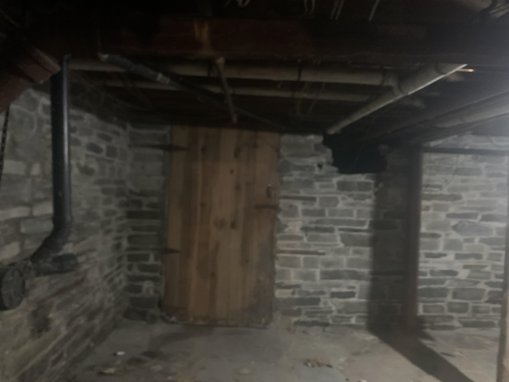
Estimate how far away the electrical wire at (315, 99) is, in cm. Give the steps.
Edges: (324, 82), (306, 116)
True size: about 21.5 cm
Apparent size = sqrt((324 - 306)^2 + (116 - 82)^2) = 38 px
Focal length: about 380 px
Distance = focal length * true size / apparent size = 380 * 21.5 / 38 = 215.0 cm
